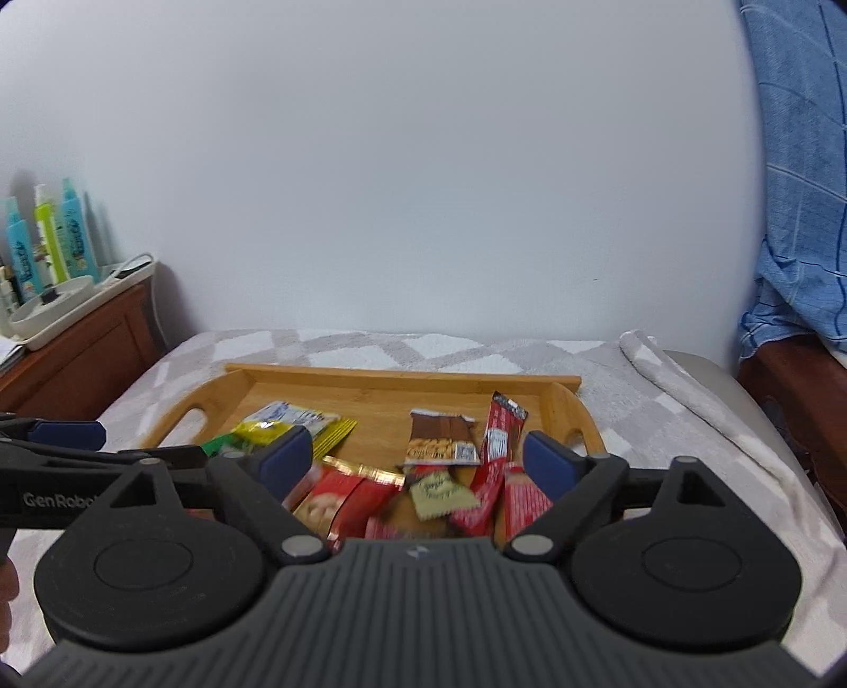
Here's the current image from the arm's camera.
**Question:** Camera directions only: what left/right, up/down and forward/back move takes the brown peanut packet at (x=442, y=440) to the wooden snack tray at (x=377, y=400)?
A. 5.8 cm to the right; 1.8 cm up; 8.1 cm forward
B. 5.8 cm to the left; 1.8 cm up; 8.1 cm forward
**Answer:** B

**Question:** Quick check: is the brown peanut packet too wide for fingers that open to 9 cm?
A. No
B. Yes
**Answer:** A

